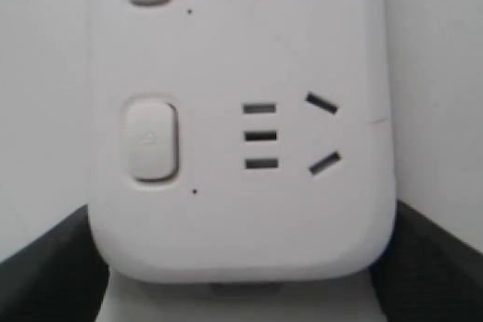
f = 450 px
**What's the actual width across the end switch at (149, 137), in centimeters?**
1.1

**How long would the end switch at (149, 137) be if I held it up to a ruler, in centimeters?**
1.8

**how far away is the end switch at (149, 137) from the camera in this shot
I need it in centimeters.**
9.9

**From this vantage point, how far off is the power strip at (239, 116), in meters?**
0.098

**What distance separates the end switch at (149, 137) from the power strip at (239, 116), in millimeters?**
20

